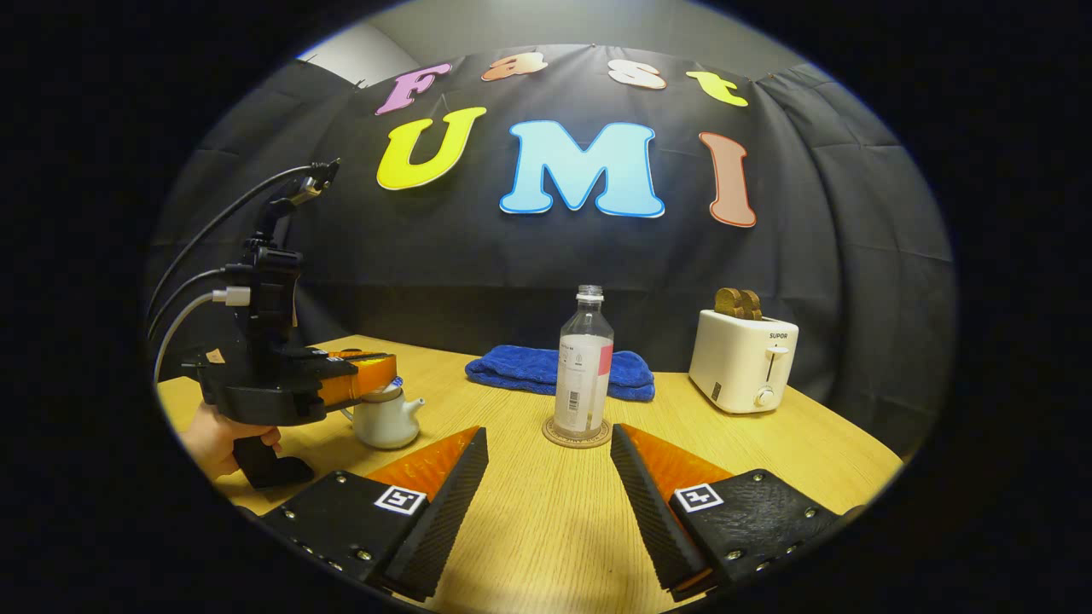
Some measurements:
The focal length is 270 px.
Tell me the width of the bottle in the real world. Report lengths in m. -> 0.052
closest to cam between the blue cloth at <517, 367> and the round coaster? -> round coaster
